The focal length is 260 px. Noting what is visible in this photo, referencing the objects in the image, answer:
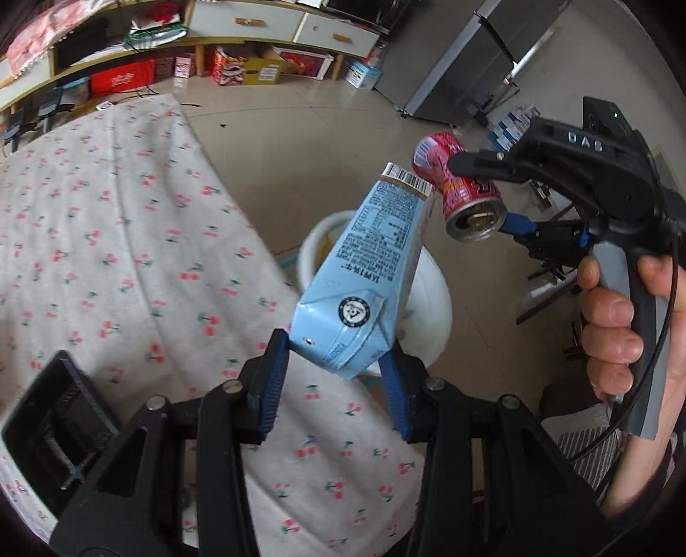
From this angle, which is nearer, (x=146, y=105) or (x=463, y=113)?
(x=146, y=105)

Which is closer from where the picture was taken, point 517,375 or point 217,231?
point 217,231

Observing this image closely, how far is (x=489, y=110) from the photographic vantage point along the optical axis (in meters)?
2.39

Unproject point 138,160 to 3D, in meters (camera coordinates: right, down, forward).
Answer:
(-0.186, -0.105, 0.187)

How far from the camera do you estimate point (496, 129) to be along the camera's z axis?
218.1cm

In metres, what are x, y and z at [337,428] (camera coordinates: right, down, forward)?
(0.004, 0.113, 0.164)

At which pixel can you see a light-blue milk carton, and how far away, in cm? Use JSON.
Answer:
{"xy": [368, 275], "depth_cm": 9.6}

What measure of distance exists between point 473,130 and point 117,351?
2.70 meters

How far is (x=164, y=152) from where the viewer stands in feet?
0.68

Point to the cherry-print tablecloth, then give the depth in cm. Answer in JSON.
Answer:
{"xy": [107, 239], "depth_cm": 14.8}

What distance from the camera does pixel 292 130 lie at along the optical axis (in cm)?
80.2

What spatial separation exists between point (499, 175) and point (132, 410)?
0.843 ft

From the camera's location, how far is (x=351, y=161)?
0.84m

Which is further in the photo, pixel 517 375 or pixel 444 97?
pixel 444 97

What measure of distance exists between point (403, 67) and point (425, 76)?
14.7 cm

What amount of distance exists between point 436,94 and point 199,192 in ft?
4.78

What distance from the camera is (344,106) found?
1.05 metres

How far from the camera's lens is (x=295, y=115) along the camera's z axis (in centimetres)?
85.7

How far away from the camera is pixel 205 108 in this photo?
0.70 metres
